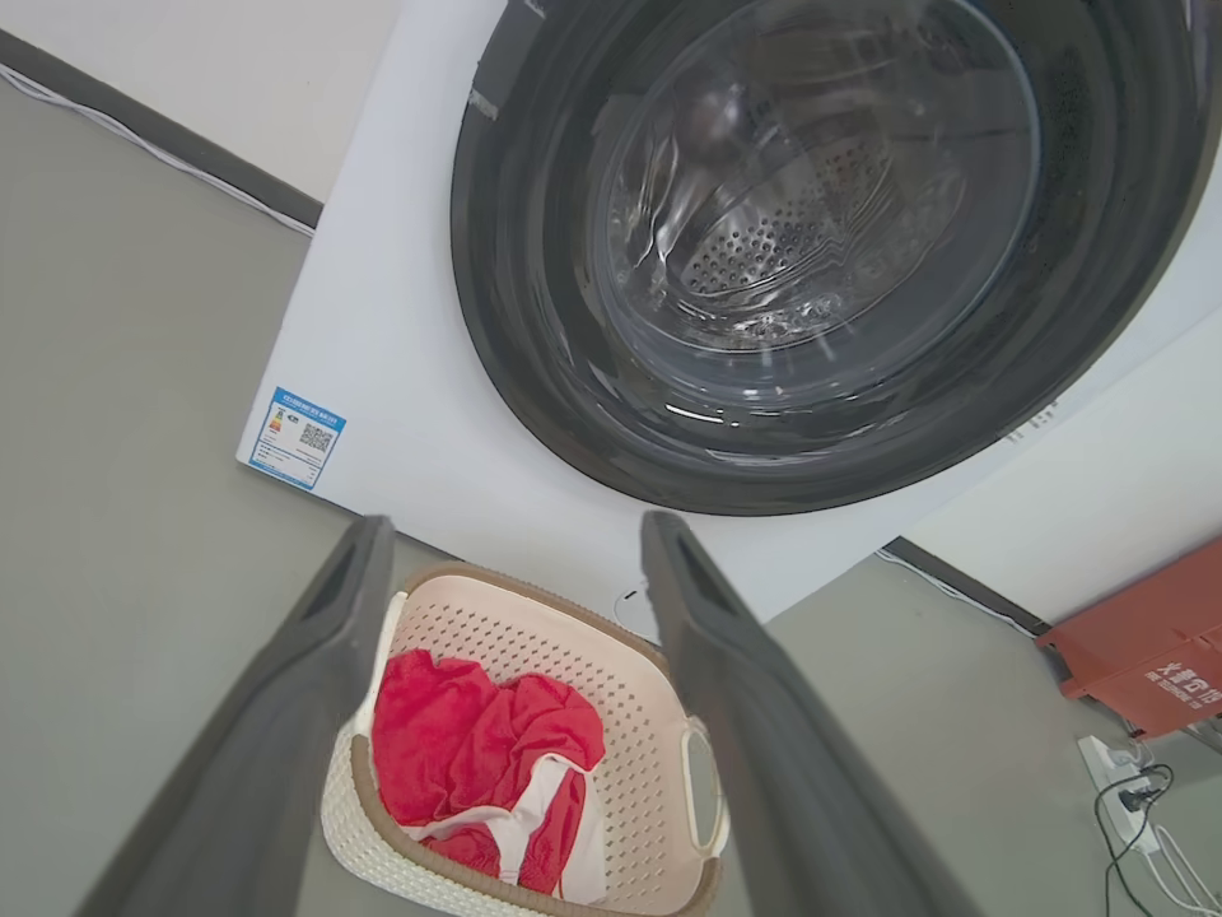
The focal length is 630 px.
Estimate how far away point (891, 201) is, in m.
0.47
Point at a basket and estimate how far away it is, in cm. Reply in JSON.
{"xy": [472, 615], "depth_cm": 58.1}
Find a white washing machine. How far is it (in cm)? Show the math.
Pixel: (756, 246)
Endpoints: (285, 315), (1203, 315)
Size in pixels = 1203 - 285 = 918 px
True size: about 74.0 cm
Depth = focal length * true size / size in pixels = 630 * 74.0 / 918 = 50.8 cm
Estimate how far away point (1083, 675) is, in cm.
155.0
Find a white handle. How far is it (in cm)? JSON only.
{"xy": [710, 848], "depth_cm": 46.8}
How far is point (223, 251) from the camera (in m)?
0.90
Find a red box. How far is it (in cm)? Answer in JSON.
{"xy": [1220, 628], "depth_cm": 136.5}
